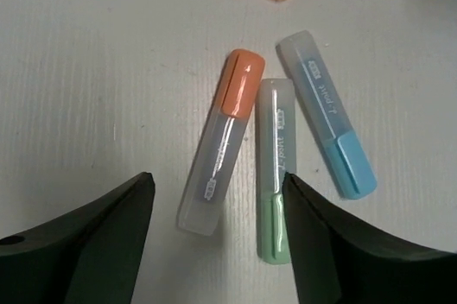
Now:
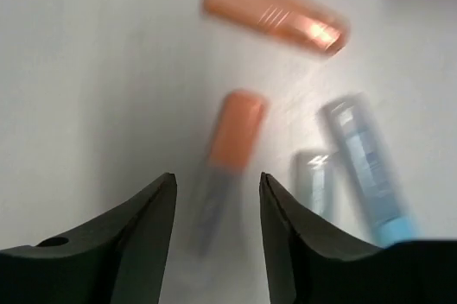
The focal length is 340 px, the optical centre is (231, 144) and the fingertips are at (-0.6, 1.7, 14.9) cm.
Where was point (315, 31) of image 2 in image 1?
out of view
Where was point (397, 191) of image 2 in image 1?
[341, 113]
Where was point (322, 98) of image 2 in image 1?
[275, 39]
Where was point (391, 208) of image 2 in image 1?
[340, 125]
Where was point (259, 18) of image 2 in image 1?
out of view
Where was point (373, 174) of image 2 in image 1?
[322, 97]
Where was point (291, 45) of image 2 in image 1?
out of view
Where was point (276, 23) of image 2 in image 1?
out of view
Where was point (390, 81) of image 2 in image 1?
[328, 25]
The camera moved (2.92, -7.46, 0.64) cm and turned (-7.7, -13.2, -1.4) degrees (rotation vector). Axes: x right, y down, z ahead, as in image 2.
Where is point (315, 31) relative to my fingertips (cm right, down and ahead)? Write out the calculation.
In image 1: out of view, so can't triangulate
Estimated depth ≈ 18.9 cm
Right of the camera = (x - centre x) · depth / focal length = (315 - 231) · 18.9 / 340 = 4.7 cm
Down from the camera = (y - centre y) · depth / focal length = (31 - 144) · 18.9 / 340 = -6.3 cm
From the fingertips = (right, down, depth) - fingertips = (4.7, -6.3, 18.9) - (-0.6, 1.7, 14.9) = (5.3, -8.0, 4.0) cm
Between the fingers? no
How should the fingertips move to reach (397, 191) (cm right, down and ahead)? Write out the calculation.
In image 1: (341, 113)
Lens distortion: small
Without the rotation = (341, 113) rotated by (7.7, 13.2, 1.4) degrees = (442, 64)
Disparity in y = 64 - 191 = -127 px
Pixels from centre = 64 - 144 = -80 px
Depth = (focal length · move down - pixels from centre · move ahead) / disparity = (340 · (-7.46) - (-80) · 0.64) / (-127) = (-2536.4 - (-51.2)) / (-127) = -2485.2 / (-127) = 19.6 cm
Right of the camera = (x - centre x) · depth / focal length = (397 - 231) · 19.6 / 340 = 9.6 cm
Down from the camera = (y - centre y) · depth / focal length = (191 - 144) · 19.6 / 340 = 2.7 cm
From the fingertips = (right, down, depth) - fingertips = (9.6, 2.7, 19.6) - (-0.6, 1.7, 14.9) = (10.2, 1.0, 4.7) cm
Between the fingers? no
